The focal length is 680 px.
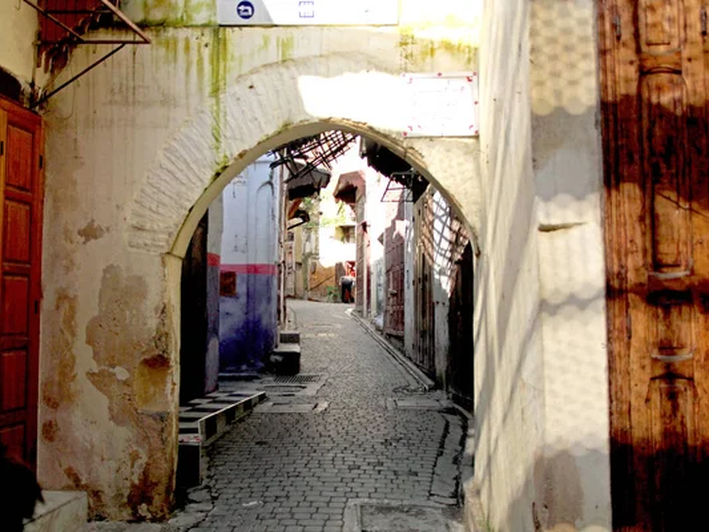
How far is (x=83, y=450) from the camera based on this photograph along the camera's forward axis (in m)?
4.68

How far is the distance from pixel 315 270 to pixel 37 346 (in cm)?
4083

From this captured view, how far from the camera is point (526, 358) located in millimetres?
2967

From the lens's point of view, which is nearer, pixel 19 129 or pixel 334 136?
pixel 19 129

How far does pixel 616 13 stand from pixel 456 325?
6.18m

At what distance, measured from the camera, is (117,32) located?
4825mm

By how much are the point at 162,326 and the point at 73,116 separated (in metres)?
1.66

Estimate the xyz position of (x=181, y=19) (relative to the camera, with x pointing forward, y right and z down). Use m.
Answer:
(4.83, -1.24, -1.77)

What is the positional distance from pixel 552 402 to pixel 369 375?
32.3 feet

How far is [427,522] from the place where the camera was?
183 inches

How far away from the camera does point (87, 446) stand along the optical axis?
4.68 meters

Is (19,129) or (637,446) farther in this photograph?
(19,129)

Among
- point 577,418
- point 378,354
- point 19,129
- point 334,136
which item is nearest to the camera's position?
point 577,418

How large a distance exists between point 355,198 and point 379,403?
21751mm

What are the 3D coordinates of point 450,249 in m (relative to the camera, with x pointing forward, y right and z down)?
(9.44, 1.33, -0.23)

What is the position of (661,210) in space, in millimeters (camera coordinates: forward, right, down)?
(2755, 1239, -223)

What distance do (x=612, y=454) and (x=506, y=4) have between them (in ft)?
7.08

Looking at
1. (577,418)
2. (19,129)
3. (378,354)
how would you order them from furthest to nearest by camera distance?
(378,354) → (19,129) → (577,418)

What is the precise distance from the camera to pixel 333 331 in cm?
2141

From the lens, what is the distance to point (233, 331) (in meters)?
12.1

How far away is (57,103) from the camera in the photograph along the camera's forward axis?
4.86m

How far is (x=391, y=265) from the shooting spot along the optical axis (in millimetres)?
17821

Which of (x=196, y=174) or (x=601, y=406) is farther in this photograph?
(x=196, y=174)
